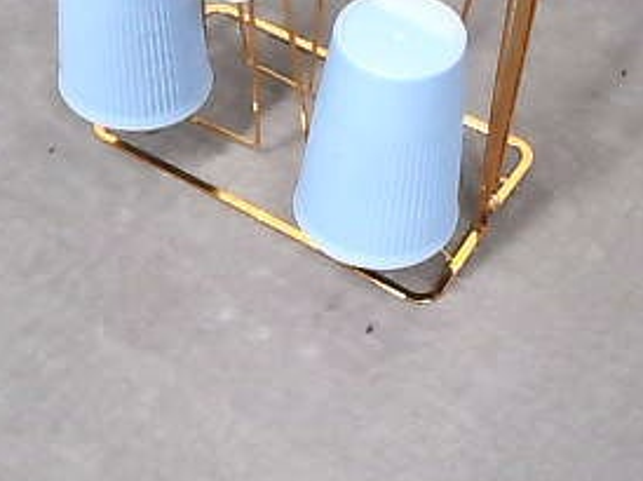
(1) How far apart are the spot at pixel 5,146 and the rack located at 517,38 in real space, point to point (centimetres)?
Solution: It's about 29.6 cm.
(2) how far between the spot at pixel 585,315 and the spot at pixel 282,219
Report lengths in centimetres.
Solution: ~16.8 cm
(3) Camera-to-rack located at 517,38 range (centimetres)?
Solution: The rack located at 517,38 sits about 48.2 cm away.
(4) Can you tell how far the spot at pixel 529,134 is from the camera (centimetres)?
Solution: It's about 62.0 cm away.
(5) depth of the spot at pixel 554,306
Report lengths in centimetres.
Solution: About 55.0 cm.
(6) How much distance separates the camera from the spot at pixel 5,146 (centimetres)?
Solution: Roughly 60.8 cm from the viewpoint.
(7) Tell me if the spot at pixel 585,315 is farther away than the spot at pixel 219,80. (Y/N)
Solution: N
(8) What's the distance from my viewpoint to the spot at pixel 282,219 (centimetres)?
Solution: Around 58.1 cm.
